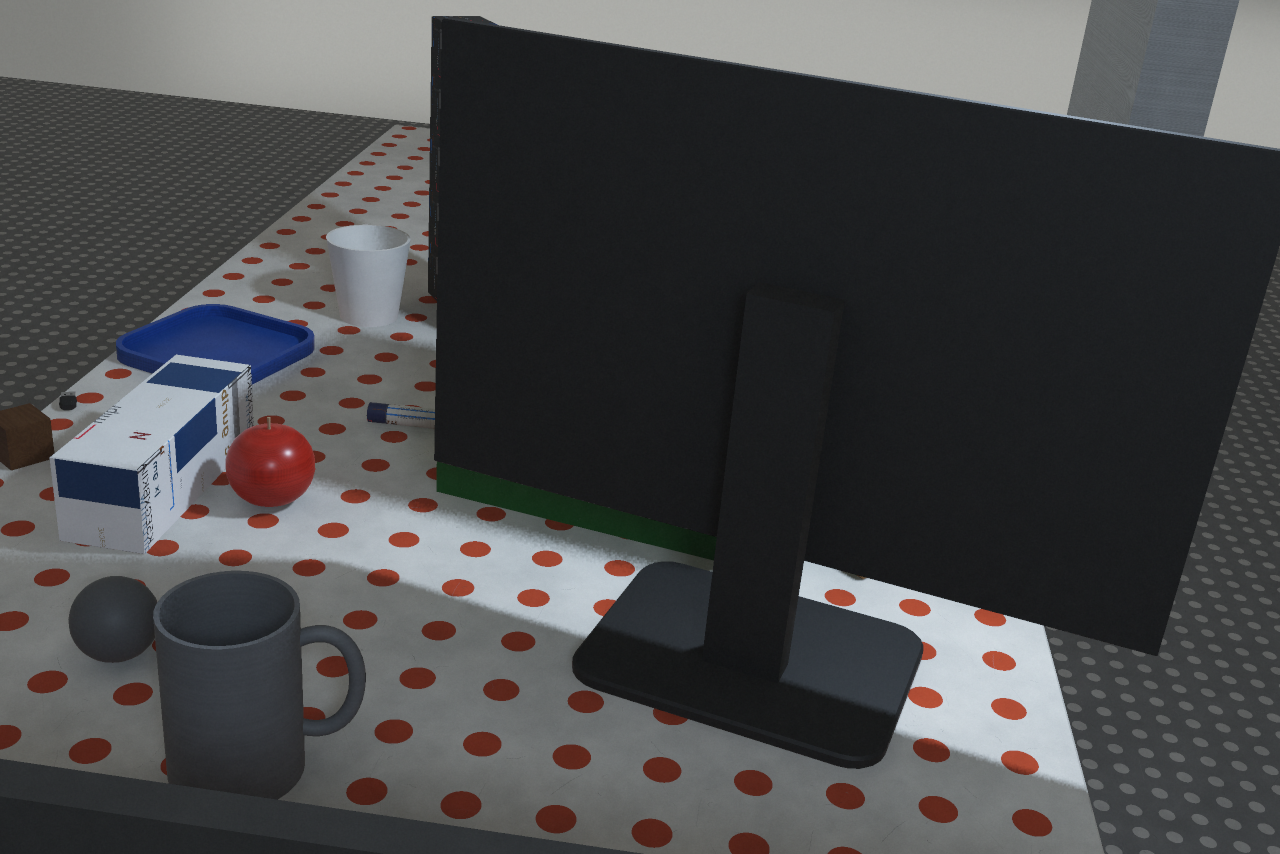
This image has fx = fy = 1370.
Identify the one closer to the camera: the ball @ (x=113, y=619) or the box @ (x=150, y=454).
A) the box
B) the ball
Answer: B) the ball
the camera and the surface at (x=1062, y=670) more than 4 m apart?
A) Yes
B) No
Answer: B) No
So how far away from us is the tray @ (x=217, y=340) in this picture?
A) 5.94 m
B) 2.87 m
C) 1.39 m
Answer: C) 1.39 m
Estimate how far from the lens the mug @ (x=241, y=687) is.
A) 0.38 m
B) 0.75 m
C) 2.96 m
D) 1.49 m
Answer: B) 0.75 m
